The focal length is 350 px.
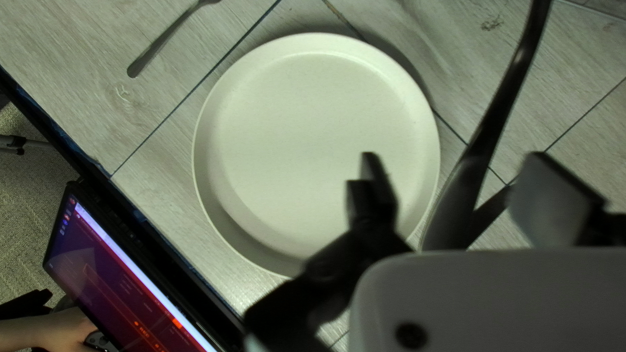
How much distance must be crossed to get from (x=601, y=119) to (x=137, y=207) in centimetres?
50.5

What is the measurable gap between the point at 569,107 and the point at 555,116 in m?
0.017

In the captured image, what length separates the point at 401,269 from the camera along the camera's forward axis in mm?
80

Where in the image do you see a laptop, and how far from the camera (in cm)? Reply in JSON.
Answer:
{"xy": [124, 281], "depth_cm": 41.2}

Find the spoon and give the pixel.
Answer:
(479, 150)

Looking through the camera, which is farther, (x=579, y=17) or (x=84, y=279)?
(x=84, y=279)

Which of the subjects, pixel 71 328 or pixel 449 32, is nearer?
pixel 449 32

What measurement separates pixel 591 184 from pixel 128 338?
23.02 inches

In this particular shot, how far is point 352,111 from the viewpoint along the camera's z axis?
0.374m

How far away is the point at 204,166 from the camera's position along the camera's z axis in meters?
0.378

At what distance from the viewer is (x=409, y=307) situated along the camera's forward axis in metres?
0.072

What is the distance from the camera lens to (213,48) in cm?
38.5

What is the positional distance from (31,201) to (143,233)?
1285 millimetres

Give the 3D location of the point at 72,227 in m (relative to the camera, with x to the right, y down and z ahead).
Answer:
(-0.282, 0.064, 0.416)

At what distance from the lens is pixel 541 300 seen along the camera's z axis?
72mm

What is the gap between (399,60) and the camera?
0.371 metres

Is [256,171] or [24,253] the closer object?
[256,171]

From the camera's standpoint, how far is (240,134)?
384 millimetres

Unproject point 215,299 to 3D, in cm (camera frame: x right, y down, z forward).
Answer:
(-10.6, 14.3, 39.6)
